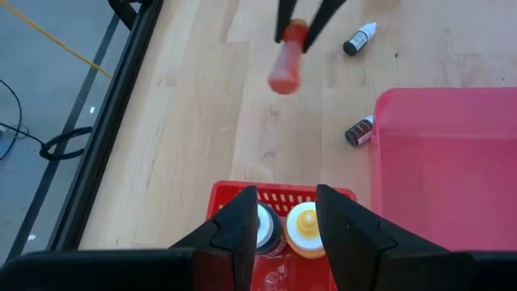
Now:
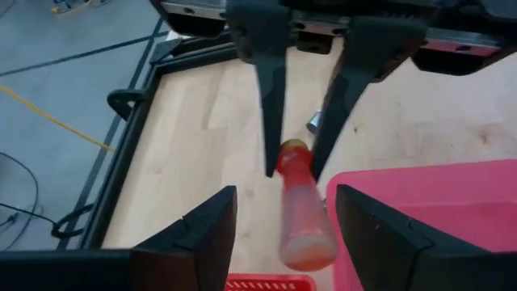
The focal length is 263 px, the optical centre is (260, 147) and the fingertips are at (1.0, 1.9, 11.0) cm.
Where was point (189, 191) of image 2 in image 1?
[206, 103]
